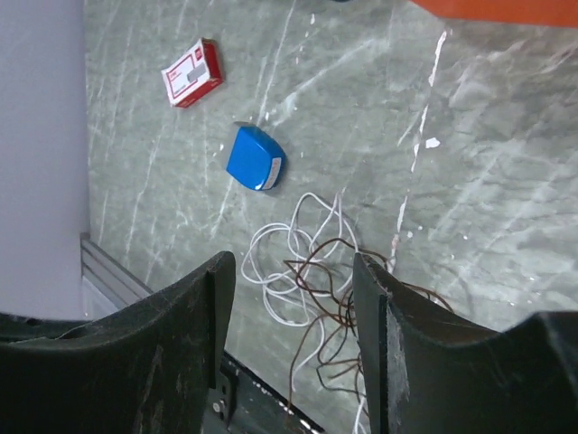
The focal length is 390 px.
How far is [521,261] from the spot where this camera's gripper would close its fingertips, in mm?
141

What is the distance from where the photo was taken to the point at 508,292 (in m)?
0.217

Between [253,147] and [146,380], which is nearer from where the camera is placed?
[146,380]

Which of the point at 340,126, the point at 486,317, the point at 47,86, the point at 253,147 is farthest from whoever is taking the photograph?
the point at 47,86

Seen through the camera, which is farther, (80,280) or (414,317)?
(80,280)

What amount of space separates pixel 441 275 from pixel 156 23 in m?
0.379

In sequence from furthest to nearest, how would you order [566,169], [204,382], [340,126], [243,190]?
1. [243,190]
2. [340,126]
3. [566,169]
4. [204,382]

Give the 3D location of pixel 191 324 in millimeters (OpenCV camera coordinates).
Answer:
(-23, 25, 95)

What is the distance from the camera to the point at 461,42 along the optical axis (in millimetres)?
215

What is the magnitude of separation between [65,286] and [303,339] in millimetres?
492

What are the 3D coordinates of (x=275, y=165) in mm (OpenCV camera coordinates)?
(-10, -41, 313)

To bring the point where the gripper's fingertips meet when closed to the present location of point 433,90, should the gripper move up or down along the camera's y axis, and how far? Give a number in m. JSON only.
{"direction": "up", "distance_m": 0.093}

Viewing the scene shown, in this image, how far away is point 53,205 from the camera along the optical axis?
59.7 cm

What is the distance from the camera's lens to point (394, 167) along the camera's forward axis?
255mm

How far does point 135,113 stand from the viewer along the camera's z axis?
1.567ft

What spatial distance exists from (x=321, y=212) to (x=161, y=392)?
0.236 m

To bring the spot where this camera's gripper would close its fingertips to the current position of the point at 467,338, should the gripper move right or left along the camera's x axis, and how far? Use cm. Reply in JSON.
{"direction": "right", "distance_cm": 2.8}

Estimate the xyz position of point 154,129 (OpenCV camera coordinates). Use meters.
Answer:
(-0.152, -0.099, 0.451)

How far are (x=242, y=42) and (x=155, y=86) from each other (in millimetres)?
149

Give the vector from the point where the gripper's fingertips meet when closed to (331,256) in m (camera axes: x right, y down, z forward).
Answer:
(0.032, 0.012, 0.152)

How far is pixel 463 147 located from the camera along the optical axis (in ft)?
0.730

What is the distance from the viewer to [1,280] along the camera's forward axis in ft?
1.895

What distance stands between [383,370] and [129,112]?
48.1cm

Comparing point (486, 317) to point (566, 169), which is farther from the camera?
point (486, 317)

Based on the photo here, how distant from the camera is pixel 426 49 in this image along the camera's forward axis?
9.00 inches

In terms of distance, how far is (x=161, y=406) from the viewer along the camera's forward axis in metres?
0.075

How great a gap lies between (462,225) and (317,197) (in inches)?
4.38
